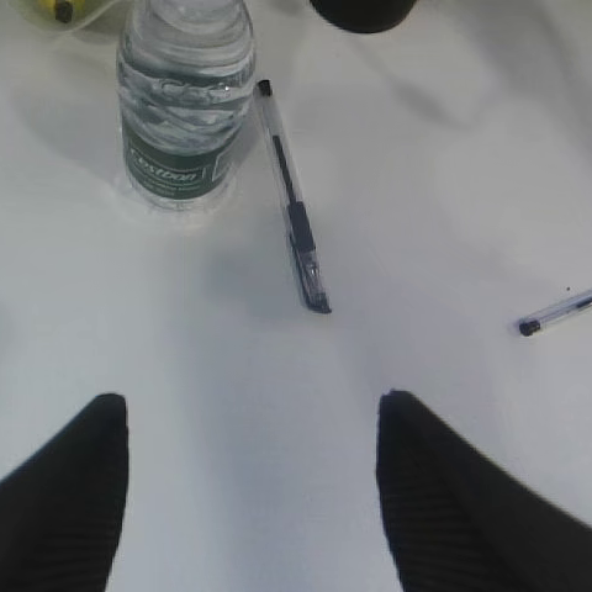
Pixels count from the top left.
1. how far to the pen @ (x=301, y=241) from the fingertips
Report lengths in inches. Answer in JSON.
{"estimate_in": 9.5}
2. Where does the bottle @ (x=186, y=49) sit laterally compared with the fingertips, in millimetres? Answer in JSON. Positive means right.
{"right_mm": -25}
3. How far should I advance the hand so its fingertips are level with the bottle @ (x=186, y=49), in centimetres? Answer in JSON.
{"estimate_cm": 14.4}
